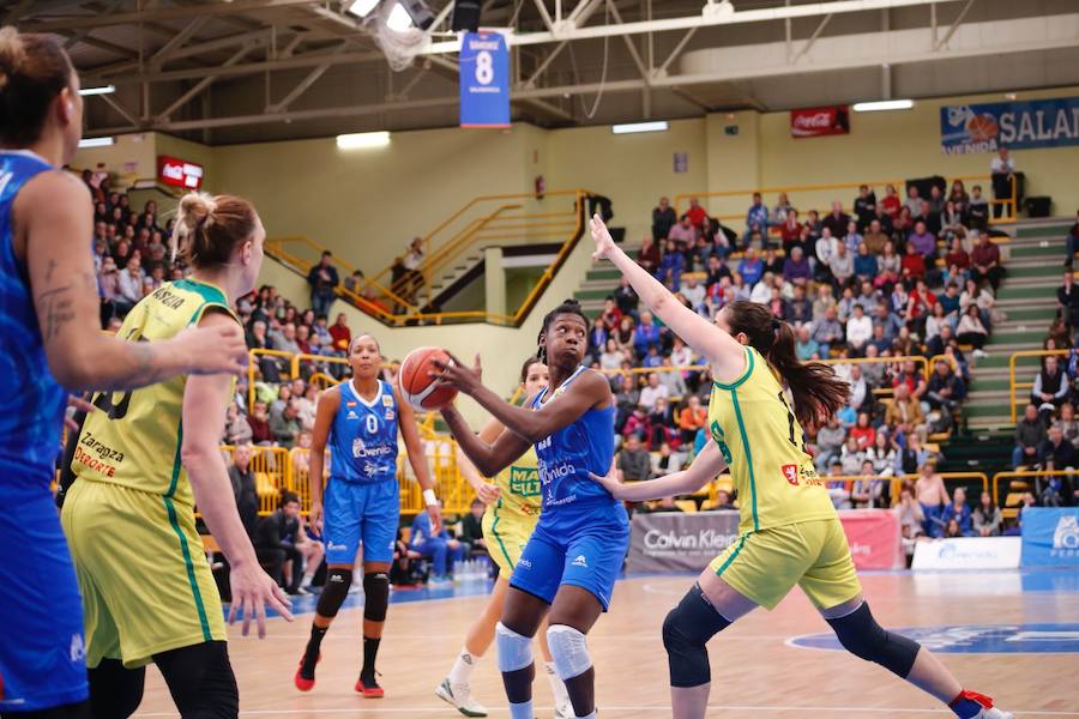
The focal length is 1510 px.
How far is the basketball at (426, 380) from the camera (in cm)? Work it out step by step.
Edges: (427, 346), (427, 410)
Physical size ≈ 20.7 cm
Size in pixels = 410 - 346 = 64 px
Depth = focal length × physical size / size in pixels = 1510 × 20.7 / 64 = 488.4 cm
